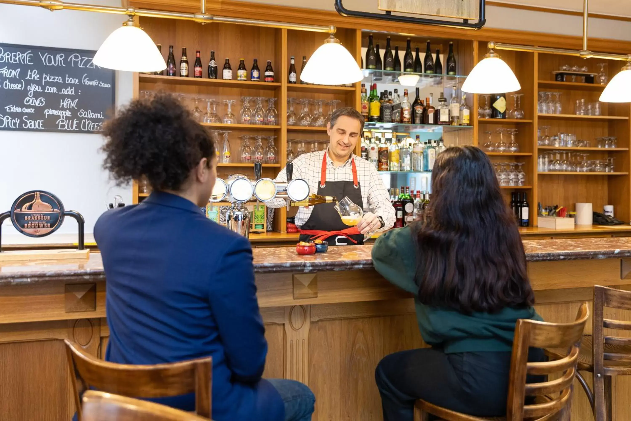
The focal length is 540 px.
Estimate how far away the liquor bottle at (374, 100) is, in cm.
451.2
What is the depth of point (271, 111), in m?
4.297
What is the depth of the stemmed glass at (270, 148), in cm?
433.6
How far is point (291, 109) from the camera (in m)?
4.410
